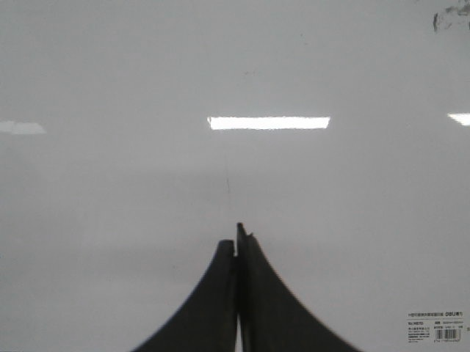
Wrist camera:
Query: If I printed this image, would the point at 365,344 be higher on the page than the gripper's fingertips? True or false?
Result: false
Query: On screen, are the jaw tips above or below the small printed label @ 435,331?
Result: above
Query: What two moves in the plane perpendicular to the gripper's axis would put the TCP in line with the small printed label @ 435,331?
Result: 6.6 inches right; 6.6 inches down
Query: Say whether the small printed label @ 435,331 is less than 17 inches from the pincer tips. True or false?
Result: true
